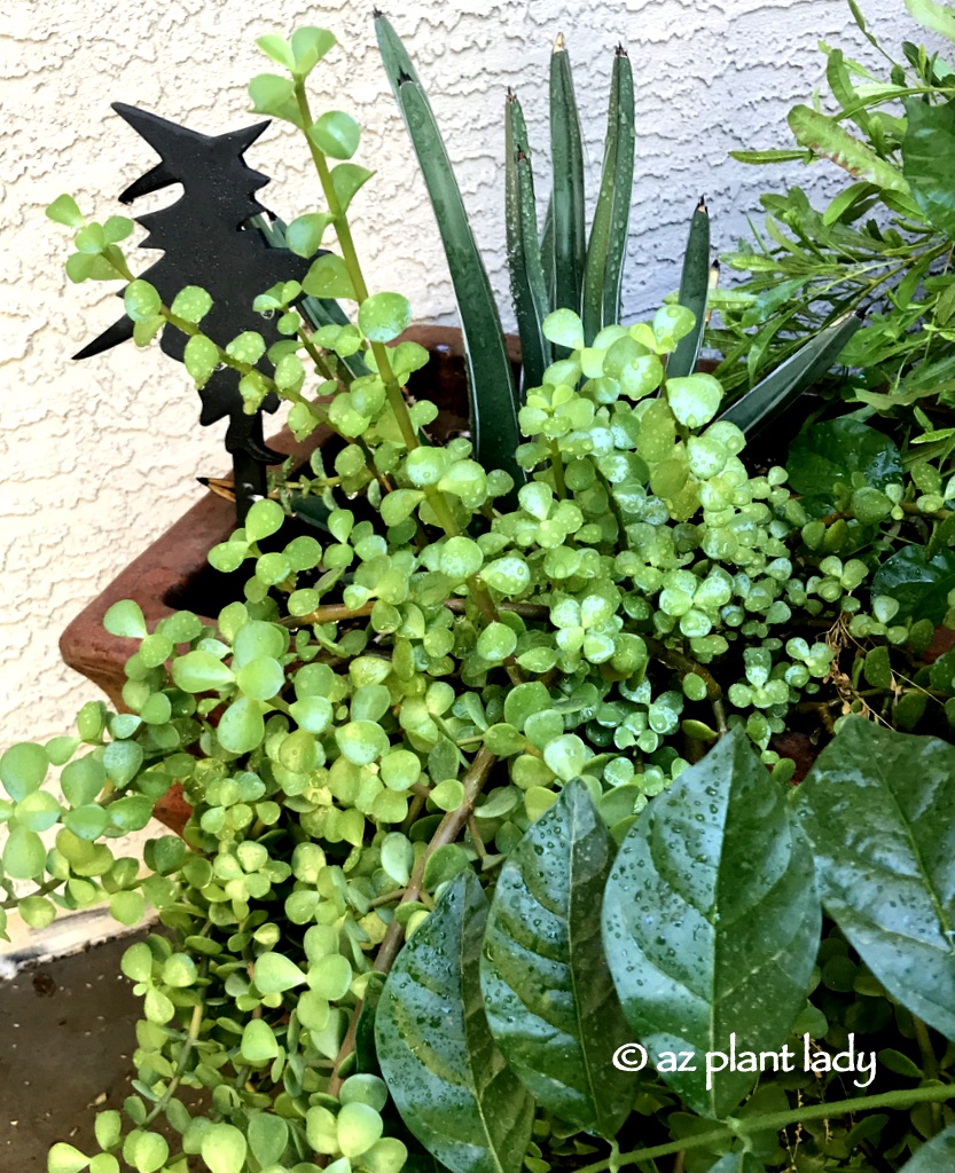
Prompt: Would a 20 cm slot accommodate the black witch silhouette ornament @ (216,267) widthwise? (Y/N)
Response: Y

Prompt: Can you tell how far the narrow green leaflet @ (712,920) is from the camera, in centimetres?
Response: 42.7 cm

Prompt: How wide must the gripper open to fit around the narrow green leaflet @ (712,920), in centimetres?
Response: 7.6 cm

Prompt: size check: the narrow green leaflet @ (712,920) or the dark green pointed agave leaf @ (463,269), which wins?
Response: the dark green pointed agave leaf

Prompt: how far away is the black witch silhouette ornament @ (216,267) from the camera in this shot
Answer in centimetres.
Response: 59.6 cm

